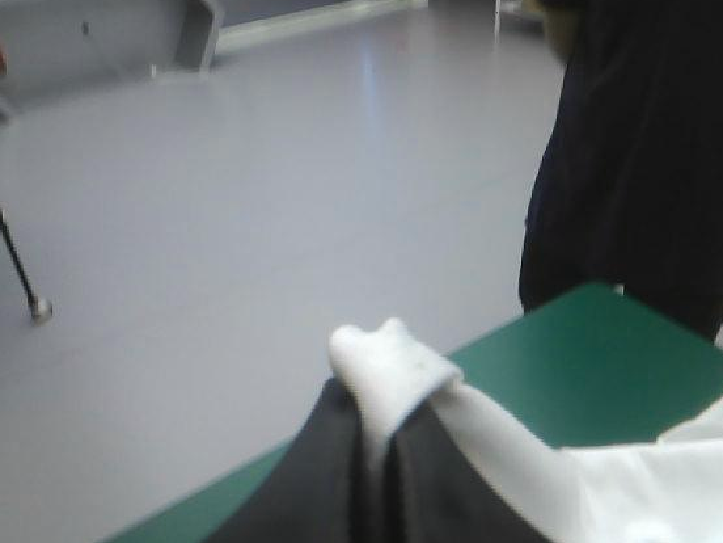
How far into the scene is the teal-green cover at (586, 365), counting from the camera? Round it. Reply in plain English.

The depth of the teal-green cover at (586, 365) is 3 ft.

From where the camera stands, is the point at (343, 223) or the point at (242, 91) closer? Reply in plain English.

Checking the point at (343, 223) against the point at (242, 91), the one with less depth is the point at (343, 223).

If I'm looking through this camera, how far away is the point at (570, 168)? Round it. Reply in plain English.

The camera sees the point at (570, 168) at a depth of 4 ft.

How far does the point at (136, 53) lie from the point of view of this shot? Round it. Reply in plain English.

The point at (136, 53) sits 16 ft from the camera.

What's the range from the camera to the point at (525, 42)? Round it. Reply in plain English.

The depth of the point at (525, 42) is 16 ft.

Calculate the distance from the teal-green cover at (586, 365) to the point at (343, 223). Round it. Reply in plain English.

Straight-line distance, the teal-green cover at (586, 365) to the point at (343, 223): 7 ft.

